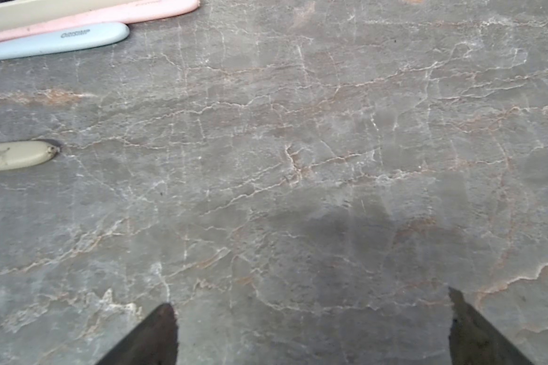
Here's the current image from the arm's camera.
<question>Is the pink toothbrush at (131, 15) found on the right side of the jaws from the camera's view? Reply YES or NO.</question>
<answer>NO</answer>
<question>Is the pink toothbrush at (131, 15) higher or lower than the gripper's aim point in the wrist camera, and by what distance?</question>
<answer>0.066 metres up</answer>
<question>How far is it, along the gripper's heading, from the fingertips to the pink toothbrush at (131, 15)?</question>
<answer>0.164 metres</answer>
